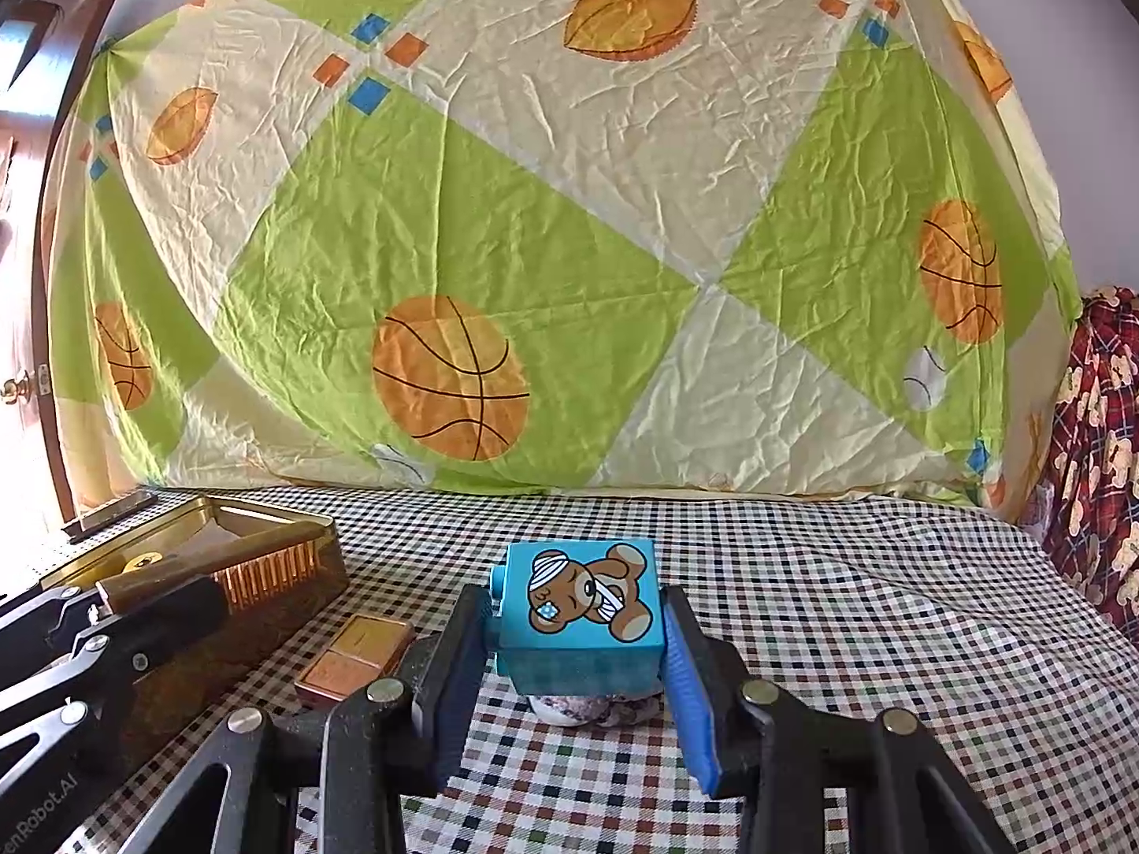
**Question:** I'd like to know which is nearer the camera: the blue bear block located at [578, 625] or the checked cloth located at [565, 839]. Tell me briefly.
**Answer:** The blue bear block, I think.

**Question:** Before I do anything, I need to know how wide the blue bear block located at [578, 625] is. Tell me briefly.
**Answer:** The blue bear block located at [578, 625]: about 0.038 m.

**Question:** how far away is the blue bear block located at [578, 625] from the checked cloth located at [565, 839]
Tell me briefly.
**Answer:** Estimated: 0.116 m.

